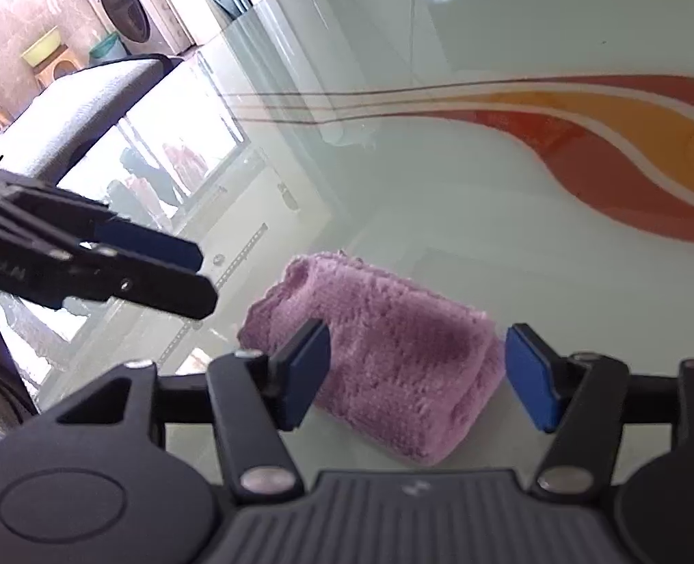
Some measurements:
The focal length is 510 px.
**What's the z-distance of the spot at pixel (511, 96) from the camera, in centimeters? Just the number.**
33

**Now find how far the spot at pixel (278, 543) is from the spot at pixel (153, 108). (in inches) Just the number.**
28

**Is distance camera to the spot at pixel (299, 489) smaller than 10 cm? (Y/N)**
Y

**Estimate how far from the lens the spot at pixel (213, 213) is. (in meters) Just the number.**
0.40

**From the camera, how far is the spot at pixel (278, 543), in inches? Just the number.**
2

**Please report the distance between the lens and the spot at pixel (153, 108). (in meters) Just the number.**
0.65

